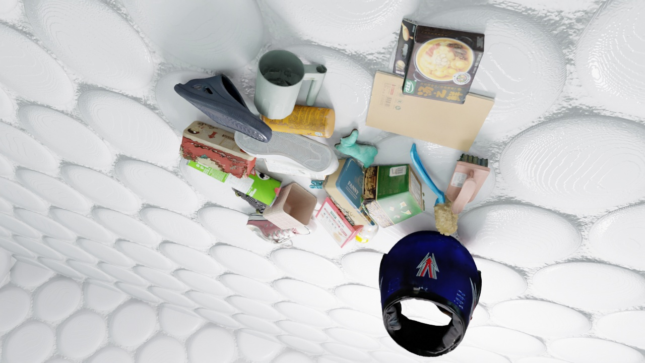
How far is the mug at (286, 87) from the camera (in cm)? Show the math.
Opposite edges: (255, 80), (323, 80)
Actual size parallel to the image plane ≈ 12.5 cm
Size in pixels = 323 - 255 = 68 px
Focal length ≈ 460 px
Distance from the camera = focal length · actual size / size in pixels = 460 · 12.5 / 68 = 84.6 cm
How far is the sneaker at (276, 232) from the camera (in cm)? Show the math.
Opposite edges: (246, 222), (313, 231)
Actual size parallel to the image plane ≈ 19.8 cm
Size in pixels = √((313 - 246)² + (231 - 222)²) = 68 px
Distance from the camera = focal length · actual size / size in pixels = 460 · 19.8 / 68 = 133.9 cm
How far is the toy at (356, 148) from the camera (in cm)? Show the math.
Opposite edges: (341, 138), (370, 165)
Actual size parallel to the image plane ≈ 8.4 cm
Size in pixels = √((370 - 341)² + (165 - 138)²) = 40 px
Distance from the camera = focal length · actual size / size in pixels = 460 · 8.4 / 40 = 96.6 cm
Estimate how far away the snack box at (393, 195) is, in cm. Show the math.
Opposite edges: (393, 164), (393, 225)
Actual size parallel to the image plane ≈ 13.2 cm
Size in pixels = 225 - 164 = 61 px
Distance from the camera = focal length · actual size / size in pixels = 460 · 13.2 / 61 = 99.5 cm
